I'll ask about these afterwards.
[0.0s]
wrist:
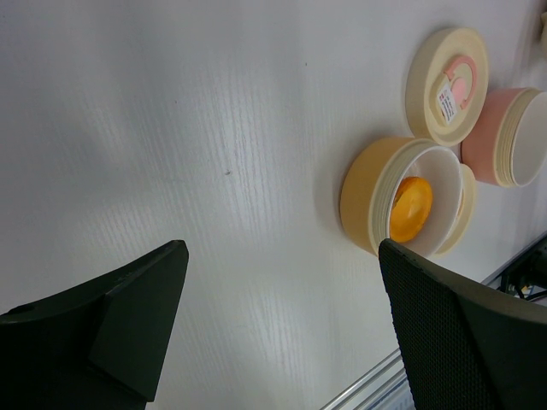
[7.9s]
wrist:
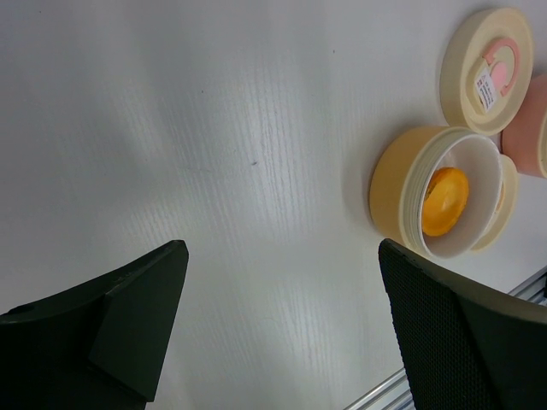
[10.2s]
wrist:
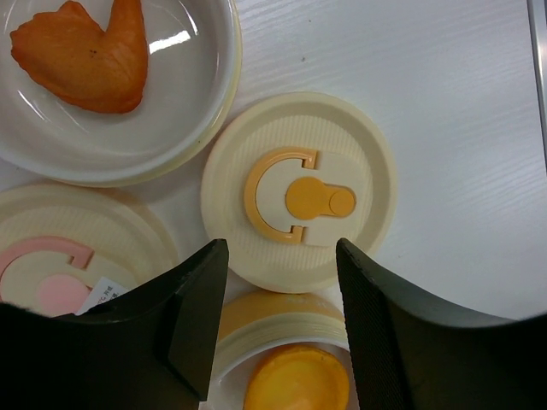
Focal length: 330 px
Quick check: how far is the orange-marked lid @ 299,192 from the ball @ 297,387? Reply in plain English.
Straight line: 10.9 cm.

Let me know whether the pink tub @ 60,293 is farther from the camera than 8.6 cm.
yes

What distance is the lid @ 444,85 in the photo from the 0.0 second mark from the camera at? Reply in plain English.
Depth: 32.2 cm.

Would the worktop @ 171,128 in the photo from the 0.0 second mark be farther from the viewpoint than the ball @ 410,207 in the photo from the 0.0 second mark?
no

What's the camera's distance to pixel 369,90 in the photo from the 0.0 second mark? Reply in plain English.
Approximately 29.1 cm.

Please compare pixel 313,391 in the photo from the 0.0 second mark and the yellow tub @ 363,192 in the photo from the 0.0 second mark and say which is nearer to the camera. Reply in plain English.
The yellow tub @ 363,192 in the photo from the 0.0 second mark is closest.

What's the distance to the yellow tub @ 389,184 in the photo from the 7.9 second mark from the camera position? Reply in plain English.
27.3 cm.

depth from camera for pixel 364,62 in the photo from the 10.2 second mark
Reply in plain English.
That's 19.8 cm.

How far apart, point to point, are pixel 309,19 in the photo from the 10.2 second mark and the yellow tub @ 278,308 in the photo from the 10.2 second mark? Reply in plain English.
It comes to 16.2 cm.

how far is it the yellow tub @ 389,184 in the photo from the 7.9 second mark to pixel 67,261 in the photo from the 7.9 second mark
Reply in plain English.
~23.4 cm

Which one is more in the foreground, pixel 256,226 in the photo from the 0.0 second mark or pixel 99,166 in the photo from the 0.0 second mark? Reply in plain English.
Pixel 99,166 in the photo from the 0.0 second mark.

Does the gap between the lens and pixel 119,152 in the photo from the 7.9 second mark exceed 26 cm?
no

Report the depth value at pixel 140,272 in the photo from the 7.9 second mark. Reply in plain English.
Approximately 10.4 cm.

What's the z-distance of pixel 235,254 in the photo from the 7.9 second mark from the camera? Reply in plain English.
Looks like 24.9 cm.

